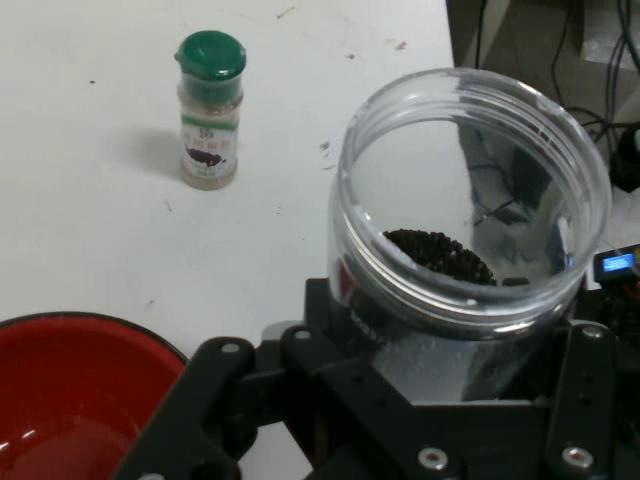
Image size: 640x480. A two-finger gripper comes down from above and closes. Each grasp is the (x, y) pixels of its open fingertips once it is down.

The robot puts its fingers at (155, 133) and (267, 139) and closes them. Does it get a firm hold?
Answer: No

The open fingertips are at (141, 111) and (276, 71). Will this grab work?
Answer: Yes

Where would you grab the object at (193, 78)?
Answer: [[157, 90], [264, 93]]

